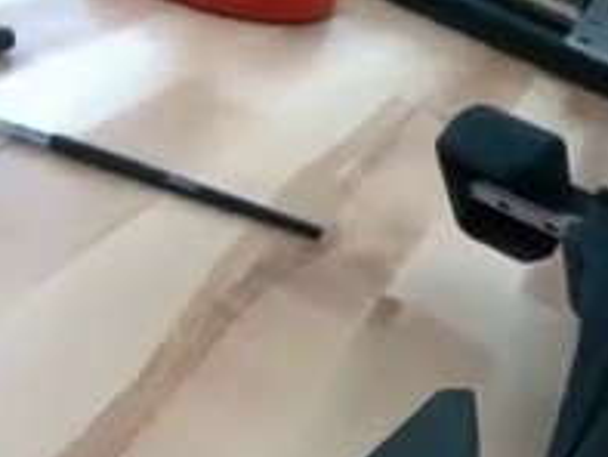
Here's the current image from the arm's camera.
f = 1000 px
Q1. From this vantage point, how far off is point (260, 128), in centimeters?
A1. Around 45.1 cm.

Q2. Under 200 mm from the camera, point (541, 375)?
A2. nope

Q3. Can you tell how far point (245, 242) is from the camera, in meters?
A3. Close to 0.369 m.

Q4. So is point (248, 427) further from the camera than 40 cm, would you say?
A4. nope

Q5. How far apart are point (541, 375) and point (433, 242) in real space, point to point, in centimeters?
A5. They're about 8.2 cm apart.

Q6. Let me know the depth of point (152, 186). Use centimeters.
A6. Maybe 38.4 cm.

